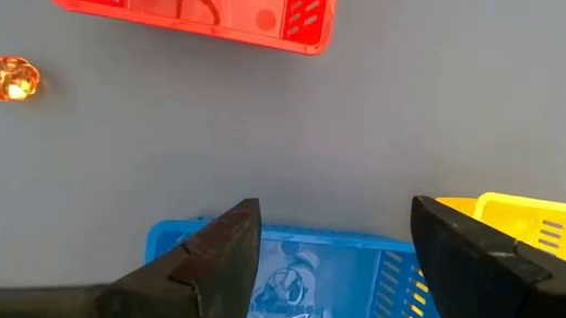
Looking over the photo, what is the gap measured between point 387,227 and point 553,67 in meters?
0.169

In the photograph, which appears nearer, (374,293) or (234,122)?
(234,122)

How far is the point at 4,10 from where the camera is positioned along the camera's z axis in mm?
183

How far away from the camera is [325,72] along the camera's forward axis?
0.215 metres

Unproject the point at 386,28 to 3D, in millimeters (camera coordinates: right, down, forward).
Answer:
(65, -82, 219)

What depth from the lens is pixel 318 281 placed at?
0.227m

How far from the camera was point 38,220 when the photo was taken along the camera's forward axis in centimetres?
19.6

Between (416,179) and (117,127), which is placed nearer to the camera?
(117,127)

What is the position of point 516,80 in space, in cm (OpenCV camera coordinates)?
(16.4, -5.5, 23.9)

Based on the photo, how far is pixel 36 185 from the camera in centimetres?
19.4

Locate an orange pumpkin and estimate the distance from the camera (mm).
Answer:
(8, 77), 177 mm

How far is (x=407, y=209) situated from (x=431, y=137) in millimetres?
51

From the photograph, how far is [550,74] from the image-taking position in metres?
0.243

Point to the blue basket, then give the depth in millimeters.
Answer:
(282,281), 223 millimeters

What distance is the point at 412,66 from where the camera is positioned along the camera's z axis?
225mm

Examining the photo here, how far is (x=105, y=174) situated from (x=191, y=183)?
0.152ft

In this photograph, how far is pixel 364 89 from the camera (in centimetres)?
22.0

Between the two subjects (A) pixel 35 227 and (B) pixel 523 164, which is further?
(B) pixel 523 164

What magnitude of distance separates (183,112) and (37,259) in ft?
0.367
